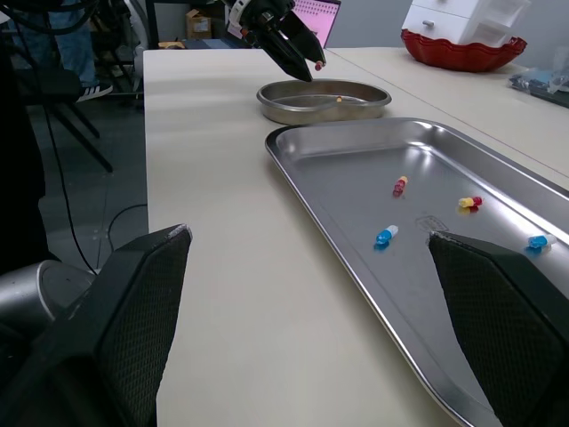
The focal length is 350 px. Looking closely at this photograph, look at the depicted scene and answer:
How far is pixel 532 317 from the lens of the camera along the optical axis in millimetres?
62

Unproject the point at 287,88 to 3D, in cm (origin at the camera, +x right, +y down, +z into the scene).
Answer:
(0.3, -17.2, 47.2)

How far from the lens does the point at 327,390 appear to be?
0.16 m

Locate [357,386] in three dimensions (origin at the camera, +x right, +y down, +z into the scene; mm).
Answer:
(33, 78, 157)

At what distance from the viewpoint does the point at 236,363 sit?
164mm

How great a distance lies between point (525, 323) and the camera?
0.06 m

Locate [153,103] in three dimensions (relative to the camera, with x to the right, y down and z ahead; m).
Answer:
(-0.171, -0.144, 0.446)

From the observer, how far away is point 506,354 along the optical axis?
0.224 feet

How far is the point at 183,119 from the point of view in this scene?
0.41 m

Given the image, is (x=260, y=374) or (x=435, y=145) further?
(x=435, y=145)

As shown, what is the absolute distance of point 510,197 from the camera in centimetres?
29.9

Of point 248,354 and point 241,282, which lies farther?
point 241,282

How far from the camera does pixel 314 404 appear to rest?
0.15 meters

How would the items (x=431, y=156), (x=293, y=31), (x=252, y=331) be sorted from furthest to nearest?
(x=293, y=31)
(x=431, y=156)
(x=252, y=331)

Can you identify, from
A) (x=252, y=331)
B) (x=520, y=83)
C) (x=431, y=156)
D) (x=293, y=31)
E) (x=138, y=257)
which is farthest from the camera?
(x=520, y=83)

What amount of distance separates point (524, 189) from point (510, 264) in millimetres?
274

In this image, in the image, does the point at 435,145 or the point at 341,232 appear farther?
the point at 435,145

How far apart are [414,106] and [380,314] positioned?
1.349 ft

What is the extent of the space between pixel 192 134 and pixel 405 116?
27.8 cm

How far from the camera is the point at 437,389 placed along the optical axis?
0.14 meters

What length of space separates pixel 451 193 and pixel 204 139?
0.25 metres

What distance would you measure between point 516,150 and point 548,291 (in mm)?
401

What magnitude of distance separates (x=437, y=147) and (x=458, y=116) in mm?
140
